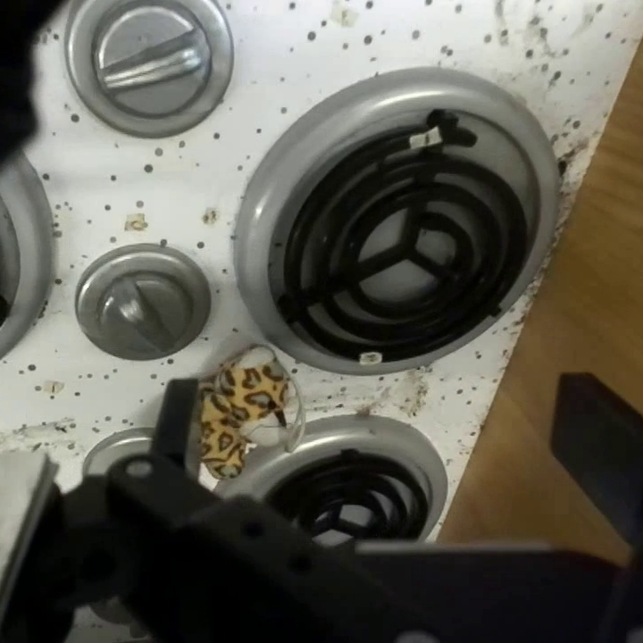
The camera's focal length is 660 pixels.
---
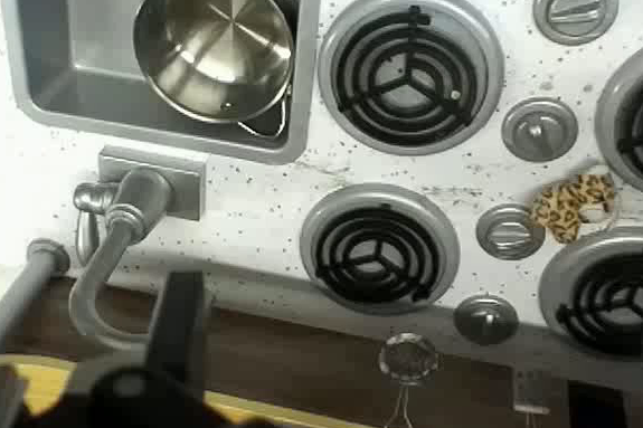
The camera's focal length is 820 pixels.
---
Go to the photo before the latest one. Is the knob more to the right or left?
Left.
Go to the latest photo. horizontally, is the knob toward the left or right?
Right.
